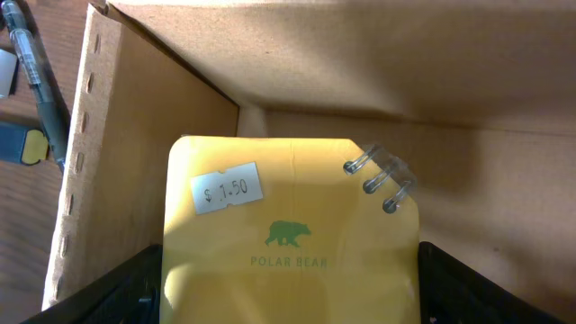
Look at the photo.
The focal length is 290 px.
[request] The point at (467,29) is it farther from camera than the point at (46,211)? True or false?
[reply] False
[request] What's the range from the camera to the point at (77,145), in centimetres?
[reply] 7.4 cm
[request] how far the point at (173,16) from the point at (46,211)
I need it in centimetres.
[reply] 18.0 cm
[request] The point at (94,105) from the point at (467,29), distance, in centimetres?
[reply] 9.6 cm
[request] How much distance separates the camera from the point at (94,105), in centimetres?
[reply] 7.7 cm
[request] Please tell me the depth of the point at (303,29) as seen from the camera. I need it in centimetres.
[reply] 7.7 cm
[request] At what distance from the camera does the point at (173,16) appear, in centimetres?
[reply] 8.1 cm
